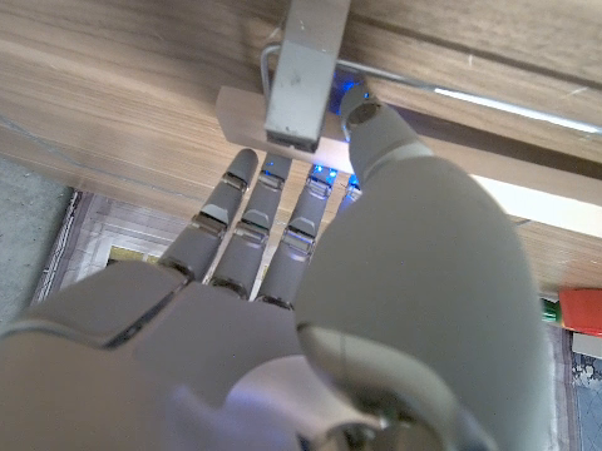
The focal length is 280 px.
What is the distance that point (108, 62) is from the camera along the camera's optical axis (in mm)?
129

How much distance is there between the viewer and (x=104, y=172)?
0.294m

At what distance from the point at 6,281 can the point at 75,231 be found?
0.151 meters

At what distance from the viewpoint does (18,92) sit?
18.3cm

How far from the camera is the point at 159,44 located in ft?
0.363

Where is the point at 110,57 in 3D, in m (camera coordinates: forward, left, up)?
(0.125, 0.084, 0.069)

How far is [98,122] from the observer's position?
0.188 m

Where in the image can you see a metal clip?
(302,69)

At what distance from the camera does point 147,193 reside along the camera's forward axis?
0.331 meters

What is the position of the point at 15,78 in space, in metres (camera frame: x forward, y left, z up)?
(0.167, 0.168, 0.080)

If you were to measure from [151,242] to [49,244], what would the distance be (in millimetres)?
234

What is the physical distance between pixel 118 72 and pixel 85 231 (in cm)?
69.4

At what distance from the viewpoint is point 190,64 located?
116mm

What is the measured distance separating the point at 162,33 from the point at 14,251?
73.8cm

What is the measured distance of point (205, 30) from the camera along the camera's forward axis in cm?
10.0
